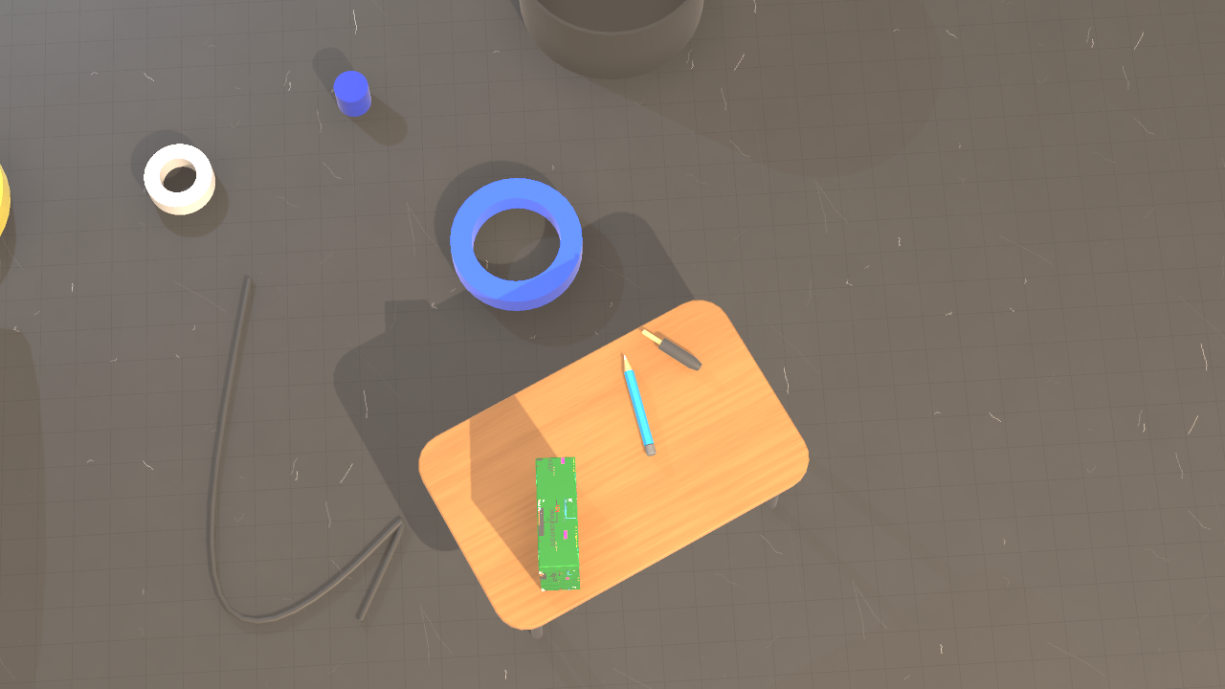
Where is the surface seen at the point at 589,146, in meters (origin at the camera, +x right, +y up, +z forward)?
(-0.021, 0.173, 2.104)

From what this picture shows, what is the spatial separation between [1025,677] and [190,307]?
30.17 inches

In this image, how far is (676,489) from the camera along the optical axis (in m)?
1.89

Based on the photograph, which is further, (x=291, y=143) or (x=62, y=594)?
(x=291, y=143)

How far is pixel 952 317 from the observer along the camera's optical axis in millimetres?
2055

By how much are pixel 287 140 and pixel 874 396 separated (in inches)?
21.96

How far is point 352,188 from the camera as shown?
6.863ft

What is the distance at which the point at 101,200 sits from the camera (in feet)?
6.85

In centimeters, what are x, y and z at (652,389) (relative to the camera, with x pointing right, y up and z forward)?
(3.2, -3.6, 191.4)

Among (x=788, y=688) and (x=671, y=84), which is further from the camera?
(x=671, y=84)

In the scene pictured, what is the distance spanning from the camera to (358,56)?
2.13 m

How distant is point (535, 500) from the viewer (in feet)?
6.18

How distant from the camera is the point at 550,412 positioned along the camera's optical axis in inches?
75.10

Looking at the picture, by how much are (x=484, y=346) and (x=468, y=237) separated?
3.71 inches

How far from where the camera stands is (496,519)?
188.0cm

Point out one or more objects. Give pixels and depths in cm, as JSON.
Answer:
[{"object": "box", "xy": [557, 523], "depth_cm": 179.5}]

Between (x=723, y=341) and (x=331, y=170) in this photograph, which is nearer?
(x=723, y=341)

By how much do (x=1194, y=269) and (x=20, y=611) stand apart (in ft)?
3.38
